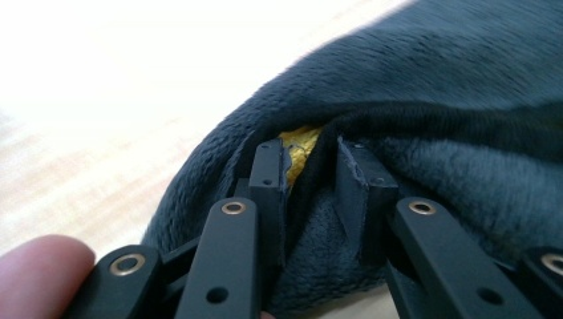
How much distance separates the camera from the surface at (499, 172)?
A. 0.16m
B. 0.09m
C. 0.05m
B

Please report the distance between the lens and the cloth seen at (430, 80).
A. 0.11m
B. 0.06m
C. 0.04m
A

Tell me: the surface at (130, 234) or the surface at (29, 83), which is nearer the camera?
A. the surface at (130, 234)
B. the surface at (29, 83)
A

Camera-to-surface at (21, 215) range?
A. 0.23m
B. 0.13m
B

The surface at (349, 134) is less than 0.3m from camera, true?
A. Yes
B. No
A

What's the depth to the surface at (29, 234)?
A. 0.03m
B. 0.25m
C. 0.06m
D. 0.13m
D

